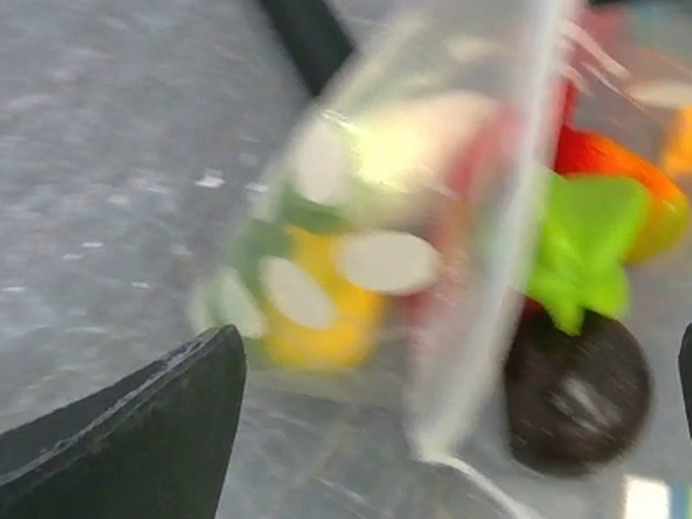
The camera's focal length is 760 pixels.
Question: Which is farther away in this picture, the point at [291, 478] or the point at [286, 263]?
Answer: point at [291, 478]

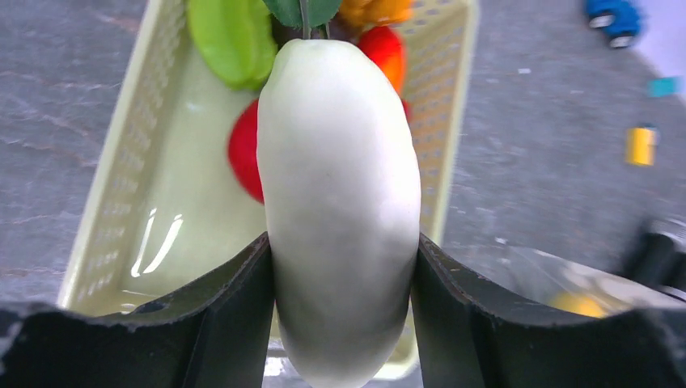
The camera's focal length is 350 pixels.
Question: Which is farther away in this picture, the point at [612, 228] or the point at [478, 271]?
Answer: point at [612, 228]

